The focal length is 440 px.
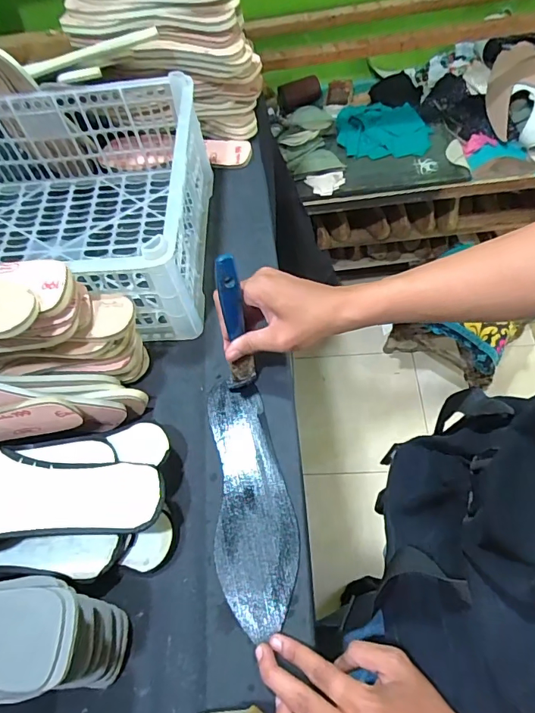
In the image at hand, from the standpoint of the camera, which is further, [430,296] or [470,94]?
[470,94]

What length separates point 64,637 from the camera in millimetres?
290

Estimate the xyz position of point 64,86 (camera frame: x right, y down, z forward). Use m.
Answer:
(-0.265, -0.352, 0.574)

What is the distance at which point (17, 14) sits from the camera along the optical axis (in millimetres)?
1053

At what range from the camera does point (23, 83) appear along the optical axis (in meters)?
0.58

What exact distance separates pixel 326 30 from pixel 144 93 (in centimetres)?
60.1

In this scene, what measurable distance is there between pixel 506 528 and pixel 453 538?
3.71 inches

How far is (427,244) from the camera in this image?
1.34 m

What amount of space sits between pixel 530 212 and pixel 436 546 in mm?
1097

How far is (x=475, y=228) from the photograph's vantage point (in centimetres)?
119.1

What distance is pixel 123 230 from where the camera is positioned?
24.94 inches

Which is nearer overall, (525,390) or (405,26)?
(405,26)

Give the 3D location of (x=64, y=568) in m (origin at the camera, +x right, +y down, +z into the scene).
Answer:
(-0.183, 0.191, 0.396)

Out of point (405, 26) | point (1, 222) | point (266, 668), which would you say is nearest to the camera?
point (266, 668)

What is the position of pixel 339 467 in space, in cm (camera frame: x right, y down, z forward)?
(21.0, 32.5, 129.2)

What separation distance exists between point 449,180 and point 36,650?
107.0cm

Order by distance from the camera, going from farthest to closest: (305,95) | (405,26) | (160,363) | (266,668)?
(305,95)
(405,26)
(160,363)
(266,668)

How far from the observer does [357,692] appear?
1.092 ft

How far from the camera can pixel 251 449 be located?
466 millimetres

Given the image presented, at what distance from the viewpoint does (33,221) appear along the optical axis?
25.77 inches

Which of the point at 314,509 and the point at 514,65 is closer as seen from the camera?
the point at 514,65

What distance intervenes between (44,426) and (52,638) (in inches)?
7.72

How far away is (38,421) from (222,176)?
45.0 centimetres
